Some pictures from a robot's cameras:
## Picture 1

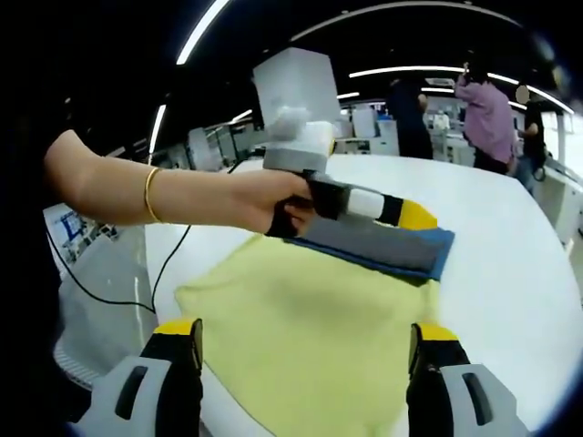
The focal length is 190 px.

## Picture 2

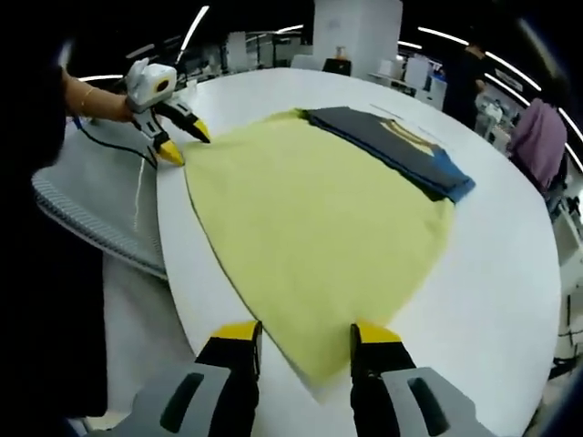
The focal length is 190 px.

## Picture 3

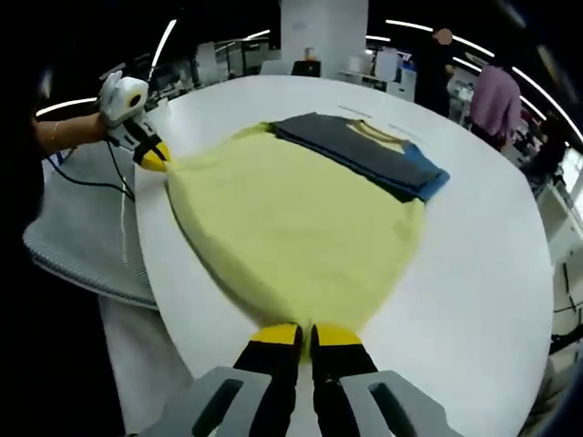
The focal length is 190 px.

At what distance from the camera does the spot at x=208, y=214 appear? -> roughly 199 mm
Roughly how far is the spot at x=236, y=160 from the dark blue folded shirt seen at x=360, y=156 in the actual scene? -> roughly 193 mm
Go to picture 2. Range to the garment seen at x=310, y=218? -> roughly 175 mm
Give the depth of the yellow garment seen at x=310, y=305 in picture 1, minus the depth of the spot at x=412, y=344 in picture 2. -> 121 mm
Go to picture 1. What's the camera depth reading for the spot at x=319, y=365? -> roughly 159 mm
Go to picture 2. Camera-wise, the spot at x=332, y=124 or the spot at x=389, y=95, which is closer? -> the spot at x=332, y=124
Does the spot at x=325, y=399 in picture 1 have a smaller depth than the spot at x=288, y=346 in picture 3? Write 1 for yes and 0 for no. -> 0
